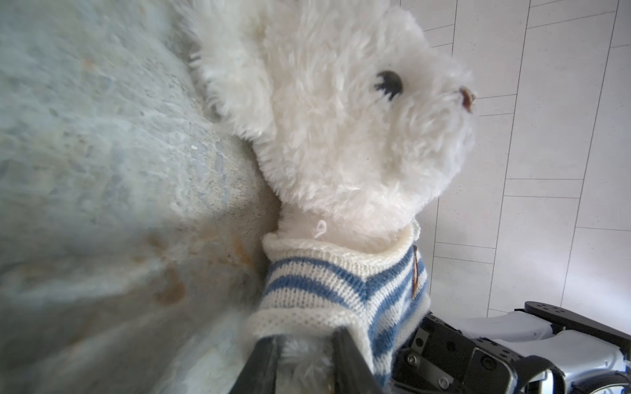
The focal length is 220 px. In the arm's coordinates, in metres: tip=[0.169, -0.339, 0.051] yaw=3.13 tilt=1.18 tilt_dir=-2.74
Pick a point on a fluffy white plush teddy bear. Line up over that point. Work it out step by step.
Fluffy white plush teddy bear: at (325, 79)
Going straight down, the gripper lands at: (221, 314)
Gap right in the picture ≈ 0.013 m
Gap up in the picture ≈ 0.102 m
Picture right, in the arm's axes = (cos(yaw), sin(yaw)) = (cos(3.13), sin(3.13)) = (-1.000, 0.012)
Picture up, in the arm's axes = (-sin(yaw), cos(yaw)) = (-0.012, -1.000)
Move = gap right · picture right + gap up · picture up = 0.013 · (-1.000, 0.012) + 0.102 · (-0.012, -1.000) = (-0.014, -0.102) m
Goal = tip + move = (0.169, -0.339) + (-0.014, -0.102) = (0.155, -0.441) m
Length of the move = √((-0.014)² + (-0.102)²) = 0.103 m
Lined up already (within 0.02 m)? 0.103 ≥ 0.02, so no
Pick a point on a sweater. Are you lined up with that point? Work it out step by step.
Sweater: at (331, 286)
Going straight down, the gripper lands at: (221, 314)
Gap right in the picture ≈ 0.002 m
Gap up in the picture ≈ 0.022 m
Picture right, in the arm's axes = (cos(yaw), sin(yaw)) = (cos(3.13), sin(3.13)) = (-1.000, 0.012)
Picture up, in the arm's axes = (-sin(yaw), cos(yaw)) = (-0.012, -1.000)
Move = gap right · picture right + gap up · picture up = 0.002 · (-1.000, 0.012) + 0.022 · (-0.012, -1.000) = (-0.002, -0.022) m
Goal = tip + move = (0.169, -0.339) + (-0.002, -0.022) = (0.167, -0.361) m
Length of the move = √((-0.002)² + (-0.022)²) = 0.022 m
Lined up (within 0.02 m)? 0.022 ≥ 0.02, so no
